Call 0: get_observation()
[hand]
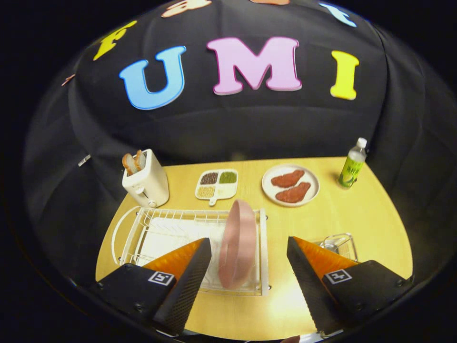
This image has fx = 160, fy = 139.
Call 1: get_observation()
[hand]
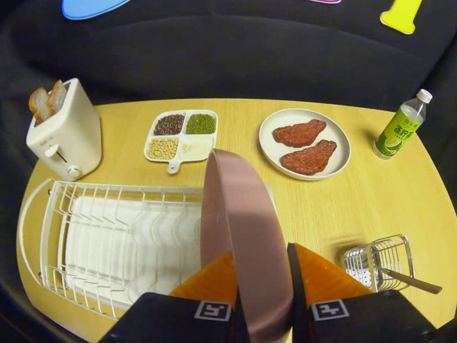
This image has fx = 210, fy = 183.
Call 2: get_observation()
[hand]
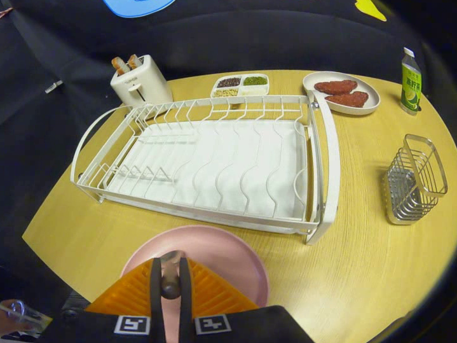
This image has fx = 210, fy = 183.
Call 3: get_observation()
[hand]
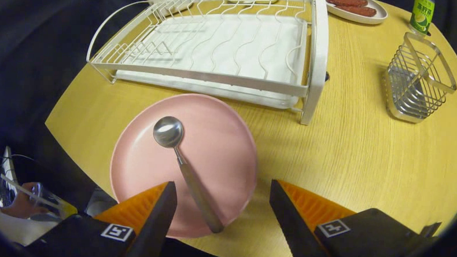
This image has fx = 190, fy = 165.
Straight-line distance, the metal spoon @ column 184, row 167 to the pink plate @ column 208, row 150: 0.035 m.
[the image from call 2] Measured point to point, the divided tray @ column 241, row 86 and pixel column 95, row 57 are 0.660 m apart.
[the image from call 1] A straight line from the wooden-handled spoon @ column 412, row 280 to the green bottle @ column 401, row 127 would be 0.346 m long.
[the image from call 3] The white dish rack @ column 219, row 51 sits 0.300 m from the camera.
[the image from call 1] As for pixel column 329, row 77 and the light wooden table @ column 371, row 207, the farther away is pixel column 329, row 77.
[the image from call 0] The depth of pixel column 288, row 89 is 0.510 m.
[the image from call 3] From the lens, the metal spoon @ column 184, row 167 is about 0.208 m away.
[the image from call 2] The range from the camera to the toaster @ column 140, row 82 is 0.424 m.
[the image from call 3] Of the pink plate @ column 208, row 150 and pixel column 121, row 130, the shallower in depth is the pink plate @ column 208, row 150.
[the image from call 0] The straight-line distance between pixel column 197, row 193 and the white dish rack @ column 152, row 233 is 0.231 m.
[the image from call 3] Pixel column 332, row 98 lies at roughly 0.222 m from the camera.
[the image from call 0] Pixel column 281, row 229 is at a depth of 0.380 m.
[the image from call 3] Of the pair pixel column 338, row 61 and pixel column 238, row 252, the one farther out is pixel column 338, row 61.
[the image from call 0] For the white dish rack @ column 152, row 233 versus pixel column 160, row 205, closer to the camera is the white dish rack @ column 152, row 233.
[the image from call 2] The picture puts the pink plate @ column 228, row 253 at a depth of 0.230 m.
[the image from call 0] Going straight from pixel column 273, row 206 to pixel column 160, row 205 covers 0.401 m.
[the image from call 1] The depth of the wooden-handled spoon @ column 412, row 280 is 0.159 m.
